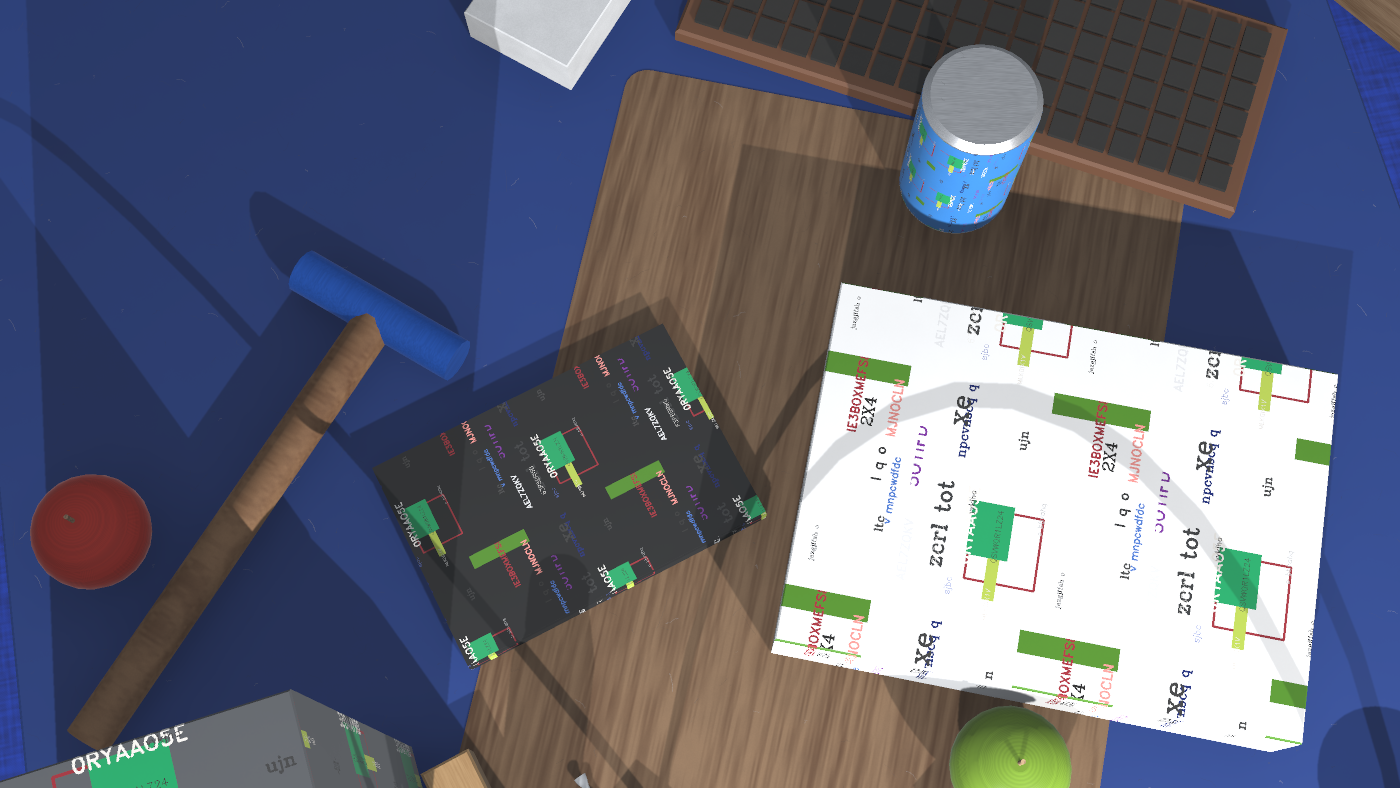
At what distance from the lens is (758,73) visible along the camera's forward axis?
1055mm

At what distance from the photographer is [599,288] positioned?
39.96 inches

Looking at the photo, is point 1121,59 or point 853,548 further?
point 1121,59

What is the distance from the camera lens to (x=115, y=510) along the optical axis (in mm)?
925

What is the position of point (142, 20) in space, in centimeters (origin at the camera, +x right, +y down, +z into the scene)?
(-35.2, -23.6, 106.7)

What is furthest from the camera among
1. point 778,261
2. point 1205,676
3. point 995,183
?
point 778,261

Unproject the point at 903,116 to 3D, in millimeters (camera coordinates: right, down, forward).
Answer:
(126, -172, 1046)

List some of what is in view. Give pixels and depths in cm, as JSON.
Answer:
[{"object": "can", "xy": [969, 137], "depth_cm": 90.9}, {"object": "book", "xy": [568, 495], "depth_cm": 96.6}]

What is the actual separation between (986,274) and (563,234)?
25.7 centimetres

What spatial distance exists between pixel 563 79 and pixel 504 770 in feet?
1.369

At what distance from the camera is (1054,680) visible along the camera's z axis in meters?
0.895

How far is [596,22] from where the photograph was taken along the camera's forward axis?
103.1 cm

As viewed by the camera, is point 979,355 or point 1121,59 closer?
point 979,355

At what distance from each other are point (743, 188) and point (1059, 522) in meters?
0.282

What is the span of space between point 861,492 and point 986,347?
0.362 feet

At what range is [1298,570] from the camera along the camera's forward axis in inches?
35.87

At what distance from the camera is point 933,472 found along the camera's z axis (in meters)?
0.927

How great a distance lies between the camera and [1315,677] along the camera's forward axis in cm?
94.8
